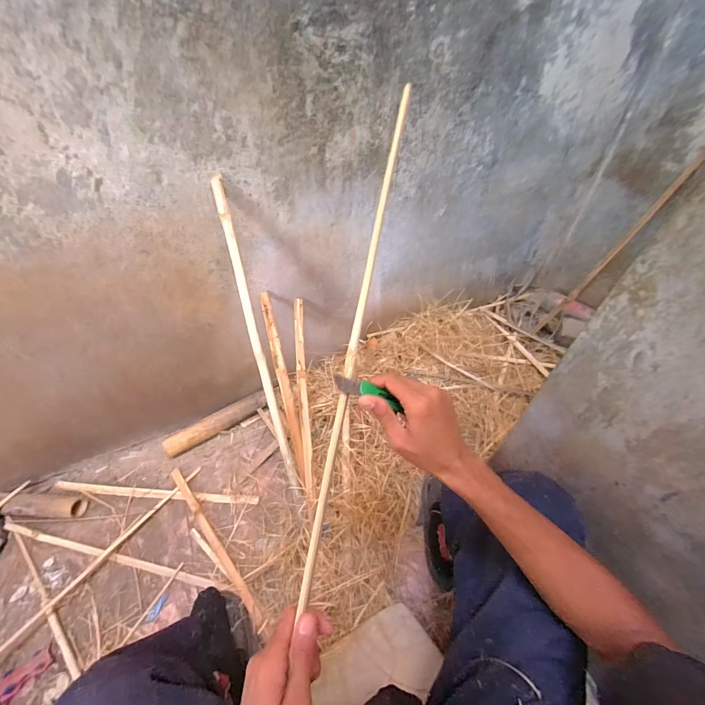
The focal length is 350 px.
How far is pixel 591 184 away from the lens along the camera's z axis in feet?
3.965

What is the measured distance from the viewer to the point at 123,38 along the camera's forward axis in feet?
1.672

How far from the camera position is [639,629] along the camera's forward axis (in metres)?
0.354

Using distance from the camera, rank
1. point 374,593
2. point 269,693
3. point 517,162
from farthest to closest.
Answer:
1. point 517,162
2. point 374,593
3. point 269,693

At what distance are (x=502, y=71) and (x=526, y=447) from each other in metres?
0.843

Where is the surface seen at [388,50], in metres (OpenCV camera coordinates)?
(0.069, -0.583, 0.670)

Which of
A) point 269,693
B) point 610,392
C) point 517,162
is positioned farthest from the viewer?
point 517,162

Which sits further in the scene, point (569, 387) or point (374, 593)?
point (374, 593)

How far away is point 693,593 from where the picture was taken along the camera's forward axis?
0.479 m

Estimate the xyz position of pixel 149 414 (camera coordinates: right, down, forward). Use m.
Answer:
(-0.614, 0.187, 1.046)

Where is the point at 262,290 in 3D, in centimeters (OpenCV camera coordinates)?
(-23.9, -16.4, 91.6)

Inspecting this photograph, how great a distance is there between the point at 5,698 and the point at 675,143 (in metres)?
2.163

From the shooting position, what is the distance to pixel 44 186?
584 millimetres

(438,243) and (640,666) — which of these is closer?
(640,666)

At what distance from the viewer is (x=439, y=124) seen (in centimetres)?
81.4

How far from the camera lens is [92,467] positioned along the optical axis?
107.1 cm

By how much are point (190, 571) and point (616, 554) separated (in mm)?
936

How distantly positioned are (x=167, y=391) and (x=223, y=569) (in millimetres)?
509

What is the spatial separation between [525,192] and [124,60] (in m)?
1.074

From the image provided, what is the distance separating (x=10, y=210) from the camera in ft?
1.926

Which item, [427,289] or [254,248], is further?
[427,289]

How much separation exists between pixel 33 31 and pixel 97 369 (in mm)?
652

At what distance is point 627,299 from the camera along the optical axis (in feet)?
1.418
